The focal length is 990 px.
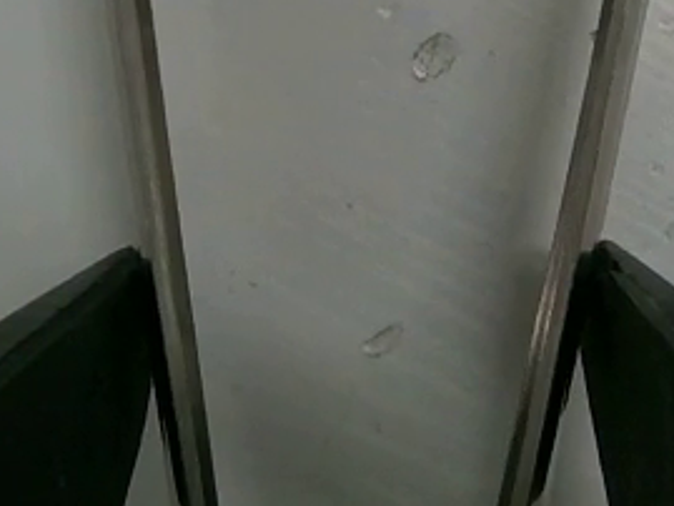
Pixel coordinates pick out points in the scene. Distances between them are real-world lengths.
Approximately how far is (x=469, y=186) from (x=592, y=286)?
1.11 inches

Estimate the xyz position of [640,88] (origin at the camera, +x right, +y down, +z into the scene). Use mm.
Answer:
(49, -26, 154)

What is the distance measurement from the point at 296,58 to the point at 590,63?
47mm

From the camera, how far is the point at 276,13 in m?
0.159

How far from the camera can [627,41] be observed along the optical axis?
15.2 cm

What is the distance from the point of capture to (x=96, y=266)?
0.453 ft

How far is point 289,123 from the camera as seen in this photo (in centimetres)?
16.0

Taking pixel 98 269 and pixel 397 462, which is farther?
pixel 397 462

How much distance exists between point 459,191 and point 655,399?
59 mm

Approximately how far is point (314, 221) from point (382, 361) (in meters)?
0.025

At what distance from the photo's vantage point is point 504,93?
156 millimetres

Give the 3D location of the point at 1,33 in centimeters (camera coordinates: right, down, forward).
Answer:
(-5.5, -3.6, 16.3)

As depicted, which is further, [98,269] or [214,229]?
[214,229]

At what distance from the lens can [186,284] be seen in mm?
162

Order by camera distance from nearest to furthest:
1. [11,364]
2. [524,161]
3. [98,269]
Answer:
[11,364], [98,269], [524,161]

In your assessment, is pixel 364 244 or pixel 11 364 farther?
pixel 364 244

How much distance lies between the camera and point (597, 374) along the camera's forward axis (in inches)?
5.45

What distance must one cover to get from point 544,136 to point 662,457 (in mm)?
65

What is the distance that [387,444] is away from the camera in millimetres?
161

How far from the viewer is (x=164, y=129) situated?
161 millimetres

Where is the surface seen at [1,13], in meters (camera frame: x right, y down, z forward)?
(-0.055, -0.039, 0.163)

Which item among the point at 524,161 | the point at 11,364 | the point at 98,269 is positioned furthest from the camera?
the point at 524,161
